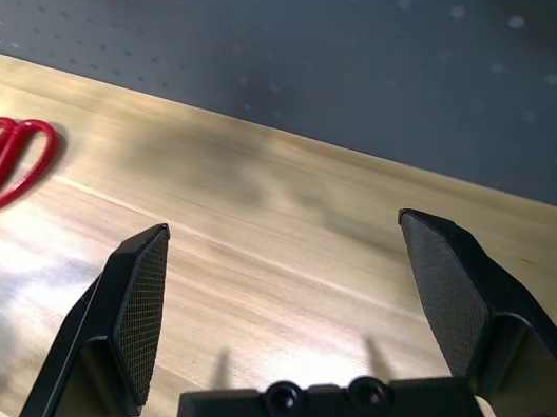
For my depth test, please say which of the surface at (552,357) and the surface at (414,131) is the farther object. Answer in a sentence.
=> Comparing how far the surface at (552,357) and the surface at (414,131) are from the camera, the farther is the surface at (414,131).
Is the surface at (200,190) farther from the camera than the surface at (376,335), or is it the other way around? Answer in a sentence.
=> Measured from the camera, the farther of the surface at (200,190) and the surface at (376,335) is the surface at (200,190).
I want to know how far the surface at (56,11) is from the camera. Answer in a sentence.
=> The camera is separated from the surface at (56,11) by 30 centimeters.
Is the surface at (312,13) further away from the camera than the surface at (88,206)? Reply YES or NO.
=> NO
